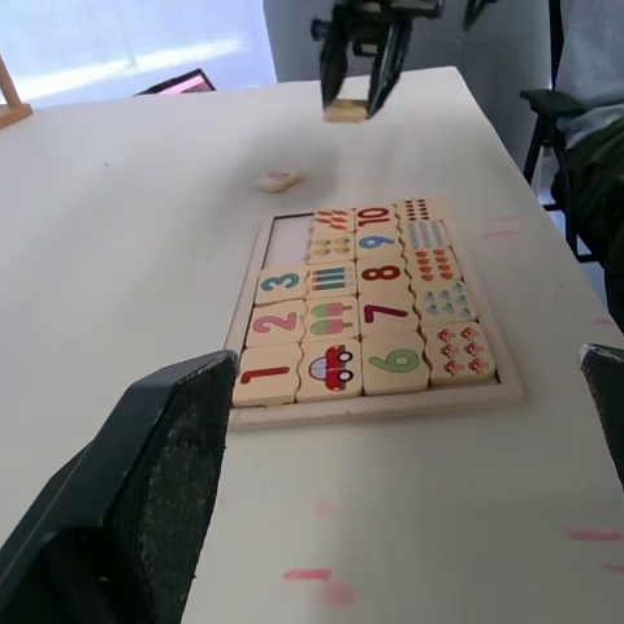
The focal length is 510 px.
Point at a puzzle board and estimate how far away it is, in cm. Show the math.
Location: (364, 319)
Edges: (232, 321), (486, 301)
Apparent size = √((486 − 232)² + (321 − 301)²) = 255 px
Actual size ≈ 13.3 cm
Distance from the camera = focal length × actual size ÷ apparent size = 510 × 13.3 ÷ 255 = 26.6 cm
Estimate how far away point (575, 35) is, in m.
0.94
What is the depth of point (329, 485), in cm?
18.5
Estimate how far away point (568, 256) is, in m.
0.30
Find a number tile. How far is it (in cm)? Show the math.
Location: (277, 324)
Edges: (250, 326), (302, 320)
Apparent size = √((302 − 250)² + (326 − 320)²) = 52 px
Actual size ≈ 2.7 cm
Distance from the camera = focal length × actual size ÷ apparent size = 510 × 2.7 ÷ 52 = 26.5 cm
